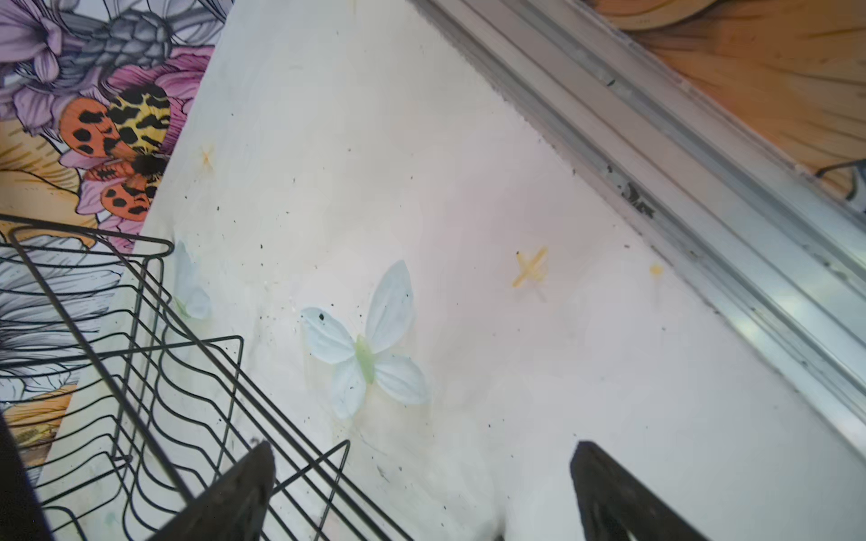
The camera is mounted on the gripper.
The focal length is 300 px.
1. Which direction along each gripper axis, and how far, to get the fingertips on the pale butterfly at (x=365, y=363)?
39 mm left, 52 mm down, 105 mm forward
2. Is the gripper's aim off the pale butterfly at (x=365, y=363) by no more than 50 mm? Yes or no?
no
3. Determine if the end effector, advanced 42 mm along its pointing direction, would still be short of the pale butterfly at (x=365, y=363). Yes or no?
yes
